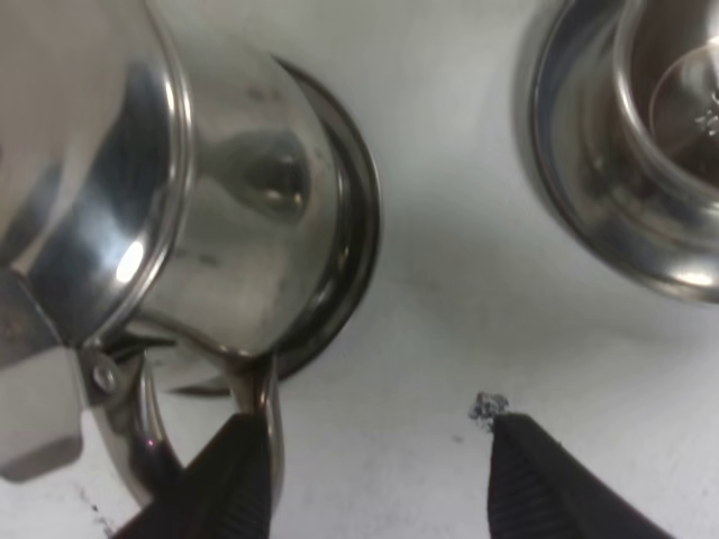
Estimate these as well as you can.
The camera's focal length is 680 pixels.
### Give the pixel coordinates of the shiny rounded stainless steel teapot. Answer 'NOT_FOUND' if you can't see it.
<215, 225>

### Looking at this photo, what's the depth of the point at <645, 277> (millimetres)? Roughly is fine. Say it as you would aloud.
one hundred sixty-one millimetres

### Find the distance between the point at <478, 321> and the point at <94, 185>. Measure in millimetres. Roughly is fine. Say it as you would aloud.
one hundred five millimetres

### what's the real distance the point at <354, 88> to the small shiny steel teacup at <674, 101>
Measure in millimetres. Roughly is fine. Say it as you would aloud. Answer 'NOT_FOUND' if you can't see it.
seventy-nine millimetres

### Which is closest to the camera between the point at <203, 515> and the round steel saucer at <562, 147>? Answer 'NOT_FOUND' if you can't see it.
the point at <203, 515>

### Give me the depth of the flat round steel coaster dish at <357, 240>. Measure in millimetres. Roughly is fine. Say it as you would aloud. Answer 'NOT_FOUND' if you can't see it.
one hundred seventy-seven millimetres

